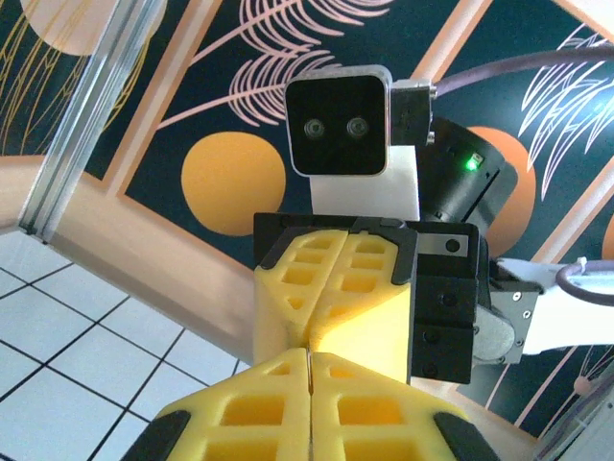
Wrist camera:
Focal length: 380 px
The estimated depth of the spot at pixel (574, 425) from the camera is 27.3 inches.
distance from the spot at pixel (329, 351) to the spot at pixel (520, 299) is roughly 8.2 inches
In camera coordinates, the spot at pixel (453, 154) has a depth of 8.7 inches.
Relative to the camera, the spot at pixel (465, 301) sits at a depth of 6.3 inches.
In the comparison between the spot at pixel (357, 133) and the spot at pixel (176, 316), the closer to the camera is the spot at pixel (357, 133).
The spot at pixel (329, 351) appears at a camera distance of 3.8 inches.
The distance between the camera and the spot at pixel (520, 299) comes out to 9.9 inches.
